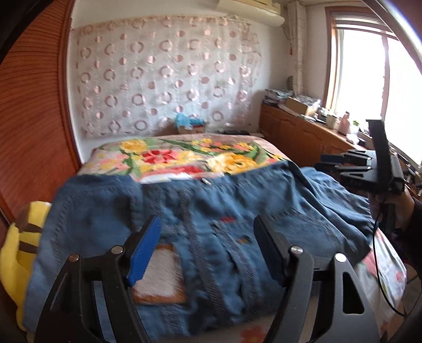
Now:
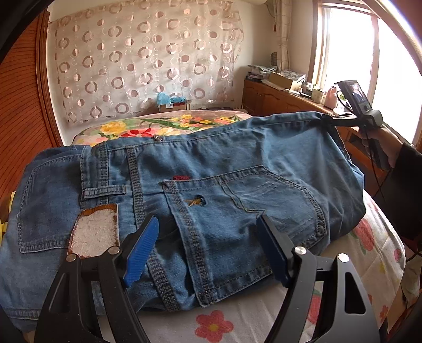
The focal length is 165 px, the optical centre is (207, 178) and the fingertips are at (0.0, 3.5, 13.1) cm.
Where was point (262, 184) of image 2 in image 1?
[294, 225]
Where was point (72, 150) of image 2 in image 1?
[114, 180]
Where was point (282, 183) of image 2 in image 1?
[309, 222]
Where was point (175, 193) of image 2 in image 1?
[225, 233]
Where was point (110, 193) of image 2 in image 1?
[166, 233]
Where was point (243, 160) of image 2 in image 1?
[277, 202]
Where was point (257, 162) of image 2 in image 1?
[288, 204]
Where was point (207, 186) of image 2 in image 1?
[251, 228]
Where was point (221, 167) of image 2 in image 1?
[259, 209]
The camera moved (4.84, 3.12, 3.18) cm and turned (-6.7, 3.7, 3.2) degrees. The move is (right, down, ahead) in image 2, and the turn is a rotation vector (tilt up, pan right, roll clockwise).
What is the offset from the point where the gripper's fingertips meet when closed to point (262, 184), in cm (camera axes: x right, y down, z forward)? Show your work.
In image 1: (294, 225)
Lens distortion: too large to triangulate
Depth ≈ 19.4 cm
Right of the camera ≈ 6.8 cm
Down from the camera ≈ 0.7 cm
Offset = (right, down, depth) - fingertips = (6.8, 0.7, 19.4) - (0.0, 3.5, 13.1) = (6.8, -2.8, 6.3) cm
If I closed now, would that point be between the fingertips? no
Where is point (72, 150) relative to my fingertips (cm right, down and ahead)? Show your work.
In image 1: (114, 180)
Lens distortion: too large to triangulate
Depth ≈ 17.5 cm
Right of the camera ≈ -19.5 cm
Down from the camera ≈ -4.1 cm
Offset = (right, down, depth) - fingertips = (-19.5, -4.1, 17.5) - (0.0, 3.5, 13.1) = (-19.5, -7.6, 4.4) cm
If I closed now, would that point be between the fingertips? no
